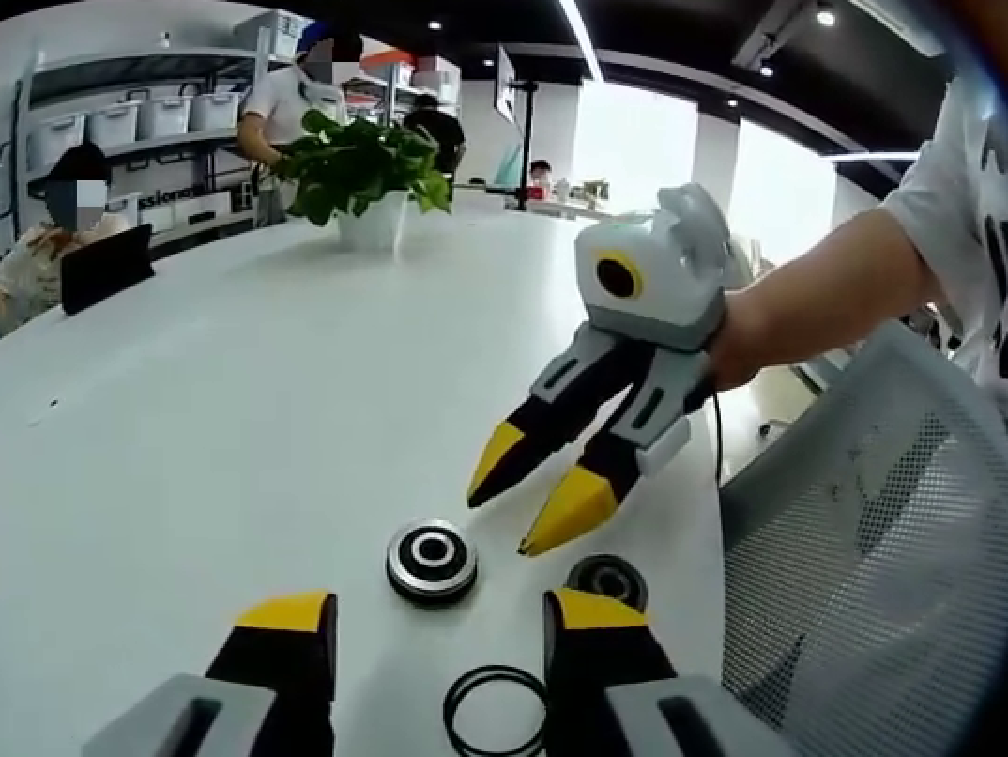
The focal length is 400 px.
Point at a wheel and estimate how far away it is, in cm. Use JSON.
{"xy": [430, 562], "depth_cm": 16.9}
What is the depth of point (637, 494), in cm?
24.1
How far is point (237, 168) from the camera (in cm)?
213.2
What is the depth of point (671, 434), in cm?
16.5
